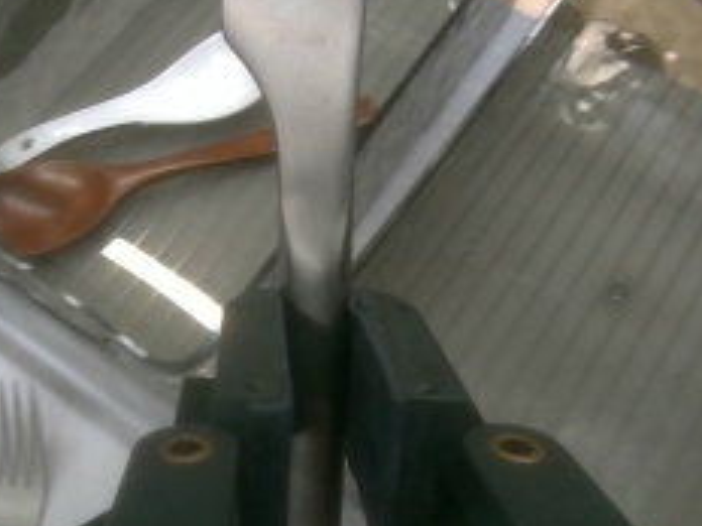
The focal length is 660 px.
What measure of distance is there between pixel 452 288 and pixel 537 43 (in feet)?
0.44

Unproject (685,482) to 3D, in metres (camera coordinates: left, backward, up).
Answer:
(-0.118, -0.250, -0.079)

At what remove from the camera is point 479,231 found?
284 mm

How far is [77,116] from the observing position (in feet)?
0.89

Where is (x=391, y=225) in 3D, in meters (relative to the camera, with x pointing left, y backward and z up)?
(-0.016, -0.279, 0.015)

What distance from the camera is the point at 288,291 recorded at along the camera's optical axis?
9.1 centimetres

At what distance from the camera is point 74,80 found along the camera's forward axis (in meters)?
0.30

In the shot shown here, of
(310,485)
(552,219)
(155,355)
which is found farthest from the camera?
(552,219)

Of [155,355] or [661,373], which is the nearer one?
[155,355]

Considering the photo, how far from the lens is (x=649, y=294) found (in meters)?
0.28

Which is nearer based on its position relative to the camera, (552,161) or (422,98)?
(422,98)

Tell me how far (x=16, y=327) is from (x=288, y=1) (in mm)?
206

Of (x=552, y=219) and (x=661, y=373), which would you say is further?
(x=552, y=219)

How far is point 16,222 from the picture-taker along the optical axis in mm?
242

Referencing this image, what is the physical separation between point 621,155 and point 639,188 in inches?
0.68

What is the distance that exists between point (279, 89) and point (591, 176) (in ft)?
0.77

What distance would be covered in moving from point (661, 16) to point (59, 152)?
0.27 m

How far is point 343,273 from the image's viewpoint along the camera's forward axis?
9.2cm

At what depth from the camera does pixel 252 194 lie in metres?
0.28

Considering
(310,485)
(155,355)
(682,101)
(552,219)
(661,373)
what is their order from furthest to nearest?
(682,101) → (552,219) → (661,373) → (155,355) → (310,485)

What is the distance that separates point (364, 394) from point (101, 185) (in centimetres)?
20.8

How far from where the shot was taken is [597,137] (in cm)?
31.0

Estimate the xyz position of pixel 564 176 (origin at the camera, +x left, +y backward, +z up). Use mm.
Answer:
(-90, -299, 36)
